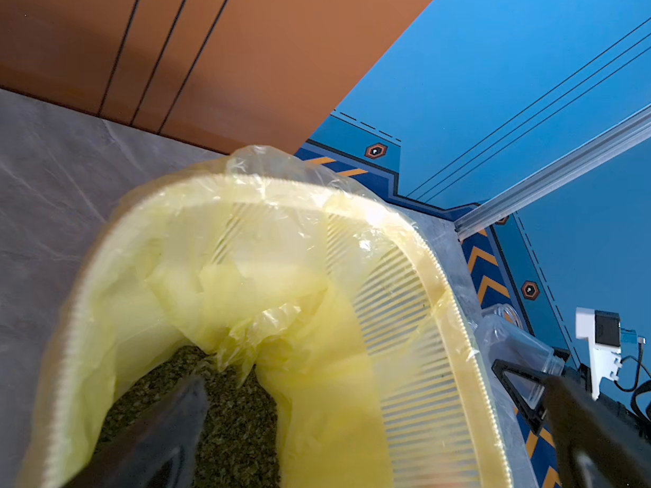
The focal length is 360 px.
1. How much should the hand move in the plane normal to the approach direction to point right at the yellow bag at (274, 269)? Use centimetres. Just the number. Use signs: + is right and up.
-8.6, -9.6
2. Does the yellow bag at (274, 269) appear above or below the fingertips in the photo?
above
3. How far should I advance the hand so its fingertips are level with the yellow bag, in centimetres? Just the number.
17.5
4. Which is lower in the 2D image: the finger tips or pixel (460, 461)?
pixel (460, 461)
